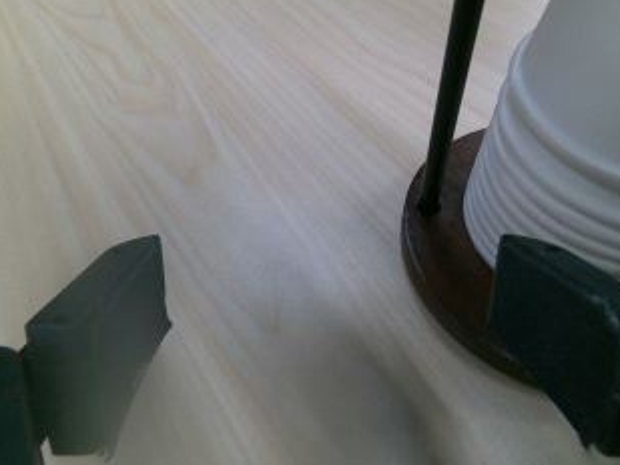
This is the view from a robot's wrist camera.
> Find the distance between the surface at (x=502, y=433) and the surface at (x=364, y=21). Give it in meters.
It comes to 0.226 meters.
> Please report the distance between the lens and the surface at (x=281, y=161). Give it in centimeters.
Roughly 19.5 centimeters from the viewpoint.
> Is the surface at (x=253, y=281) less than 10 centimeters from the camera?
no
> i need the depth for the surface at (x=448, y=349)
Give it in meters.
About 0.141 meters.
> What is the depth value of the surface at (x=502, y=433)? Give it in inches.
5.0 inches.
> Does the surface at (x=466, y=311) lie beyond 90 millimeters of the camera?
yes
